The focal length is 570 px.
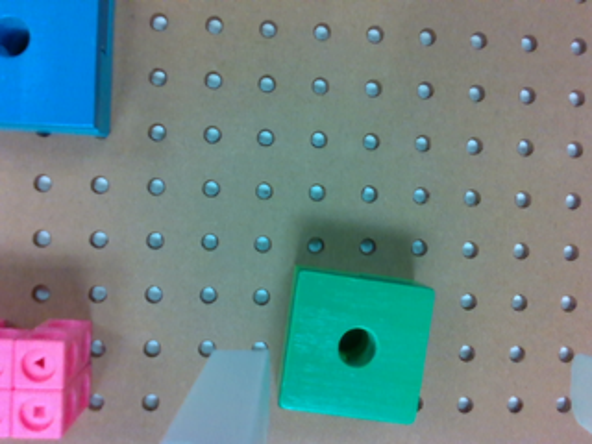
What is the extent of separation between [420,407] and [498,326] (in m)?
0.055

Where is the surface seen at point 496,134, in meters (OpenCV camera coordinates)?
(0.097, -0.042, 0.279)

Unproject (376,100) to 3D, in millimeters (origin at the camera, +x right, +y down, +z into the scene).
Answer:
(38, -58, 273)

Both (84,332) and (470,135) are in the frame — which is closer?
(84,332)

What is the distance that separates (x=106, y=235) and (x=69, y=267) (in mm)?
22

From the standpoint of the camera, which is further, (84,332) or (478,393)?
(478,393)

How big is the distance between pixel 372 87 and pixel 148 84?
106 millimetres

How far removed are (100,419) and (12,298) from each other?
6.9 cm

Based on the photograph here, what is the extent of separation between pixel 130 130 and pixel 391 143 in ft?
0.404

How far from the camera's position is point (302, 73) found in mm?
270

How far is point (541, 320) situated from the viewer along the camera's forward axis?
0.283 m

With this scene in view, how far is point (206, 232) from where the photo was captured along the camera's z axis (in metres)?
0.268

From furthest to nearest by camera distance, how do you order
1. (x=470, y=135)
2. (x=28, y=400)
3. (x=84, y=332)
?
1. (x=470, y=135)
2. (x=84, y=332)
3. (x=28, y=400)

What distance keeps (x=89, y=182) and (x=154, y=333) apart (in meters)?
0.077

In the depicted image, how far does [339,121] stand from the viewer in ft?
0.892

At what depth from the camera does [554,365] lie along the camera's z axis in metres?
0.285

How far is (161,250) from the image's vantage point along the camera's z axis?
26.7cm

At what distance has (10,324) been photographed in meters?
0.262

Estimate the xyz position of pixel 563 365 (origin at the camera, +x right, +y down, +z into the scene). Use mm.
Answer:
(132, 72, 285)

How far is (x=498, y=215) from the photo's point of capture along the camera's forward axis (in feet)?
0.918

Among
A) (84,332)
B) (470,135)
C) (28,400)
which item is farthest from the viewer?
(470,135)

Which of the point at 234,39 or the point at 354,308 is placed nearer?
the point at 354,308

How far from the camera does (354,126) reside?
27.3 cm
